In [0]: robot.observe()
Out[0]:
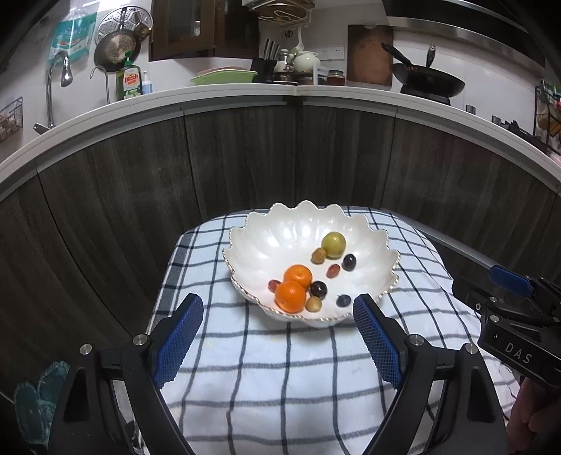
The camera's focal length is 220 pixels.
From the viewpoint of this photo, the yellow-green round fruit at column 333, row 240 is 37.7 centimetres away.
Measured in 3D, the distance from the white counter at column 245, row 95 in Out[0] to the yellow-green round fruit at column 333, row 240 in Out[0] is 48.1 centimetres.
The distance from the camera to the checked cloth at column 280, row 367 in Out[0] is 23.6 centimetres.
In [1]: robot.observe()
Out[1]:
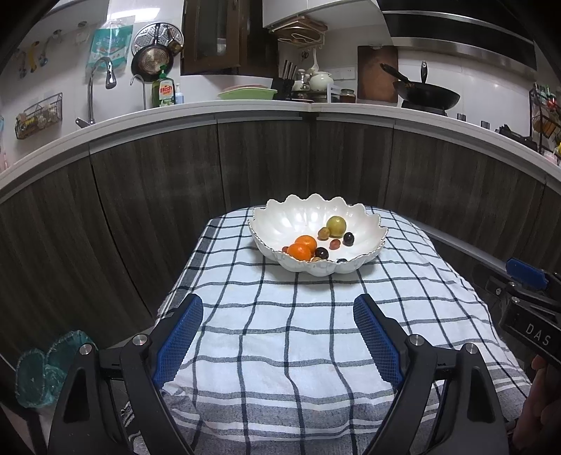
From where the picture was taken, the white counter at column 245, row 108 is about 60.2 centimetres away.
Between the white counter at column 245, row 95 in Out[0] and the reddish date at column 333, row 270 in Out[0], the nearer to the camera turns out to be the reddish date.
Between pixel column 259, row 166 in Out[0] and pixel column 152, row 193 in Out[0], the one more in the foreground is pixel column 152, row 193 in Out[0].
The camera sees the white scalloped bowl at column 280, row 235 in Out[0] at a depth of 42.8 centimetres.
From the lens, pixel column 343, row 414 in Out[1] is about 16.6 centimetres away.
